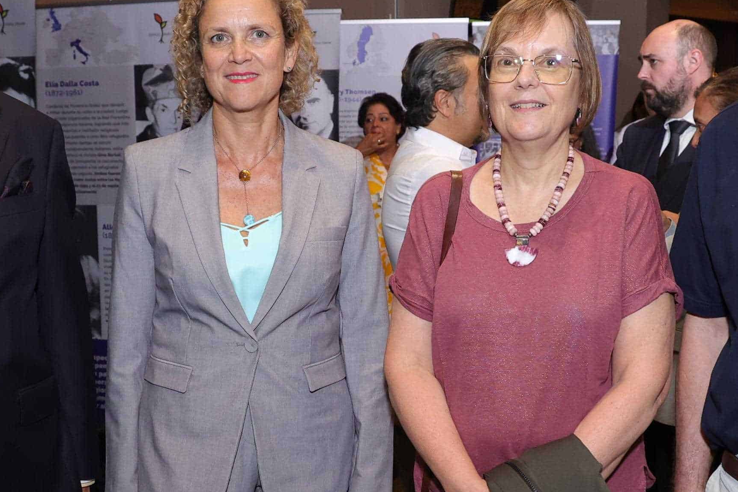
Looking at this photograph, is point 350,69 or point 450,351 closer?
point 450,351

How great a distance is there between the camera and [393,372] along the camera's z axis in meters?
1.91

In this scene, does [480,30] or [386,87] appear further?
[480,30]

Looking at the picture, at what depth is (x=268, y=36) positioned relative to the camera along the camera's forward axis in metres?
2.09

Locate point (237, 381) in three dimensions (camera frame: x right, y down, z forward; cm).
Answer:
(-27, 28, 197)

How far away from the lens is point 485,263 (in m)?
1.85

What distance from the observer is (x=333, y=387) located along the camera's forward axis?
2062 millimetres

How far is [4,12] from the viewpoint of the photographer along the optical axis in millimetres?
4633

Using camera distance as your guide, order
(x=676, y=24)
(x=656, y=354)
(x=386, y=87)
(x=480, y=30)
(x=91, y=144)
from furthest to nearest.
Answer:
(x=480, y=30) > (x=386, y=87) > (x=91, y=144) > (x=676, y=24) > (x=656, y=354)

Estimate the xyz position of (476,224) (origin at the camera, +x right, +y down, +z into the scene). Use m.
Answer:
(0.21, -0.04, 1.89)

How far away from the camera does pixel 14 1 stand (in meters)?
4.62

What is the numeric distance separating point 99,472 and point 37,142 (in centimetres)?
74

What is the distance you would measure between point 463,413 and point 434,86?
1593mm

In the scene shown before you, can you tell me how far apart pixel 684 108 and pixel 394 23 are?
9.87 ft

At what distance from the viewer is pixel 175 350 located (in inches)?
79.0

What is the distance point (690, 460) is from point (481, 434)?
17.6 inches

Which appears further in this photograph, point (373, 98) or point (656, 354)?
point (373, 98)

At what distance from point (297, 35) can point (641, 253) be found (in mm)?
968

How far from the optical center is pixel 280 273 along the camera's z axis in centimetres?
199

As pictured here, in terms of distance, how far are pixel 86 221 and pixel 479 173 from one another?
350cm

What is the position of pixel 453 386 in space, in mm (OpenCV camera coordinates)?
(167, 277, 1866)

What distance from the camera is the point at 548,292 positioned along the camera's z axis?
179 centimetres

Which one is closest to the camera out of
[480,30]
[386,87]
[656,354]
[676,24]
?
[656,354]
